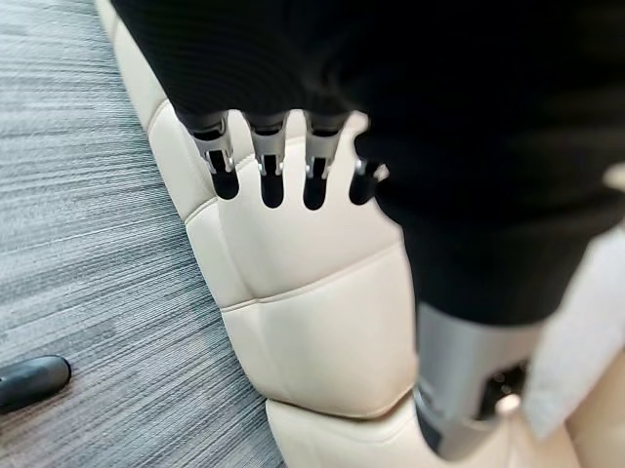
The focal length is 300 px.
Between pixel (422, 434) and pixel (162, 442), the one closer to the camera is pixel (422, 434).
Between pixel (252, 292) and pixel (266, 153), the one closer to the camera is pixel (266, 153).
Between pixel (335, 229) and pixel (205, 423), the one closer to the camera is pixel (335, 229).
